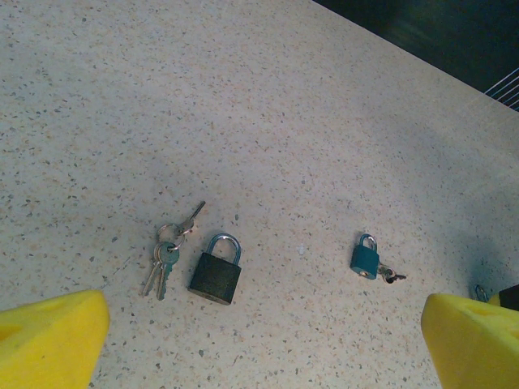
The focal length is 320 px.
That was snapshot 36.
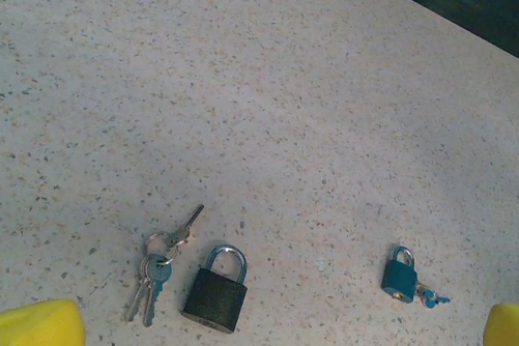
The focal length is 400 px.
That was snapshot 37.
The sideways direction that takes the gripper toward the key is left.
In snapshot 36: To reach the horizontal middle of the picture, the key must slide right.
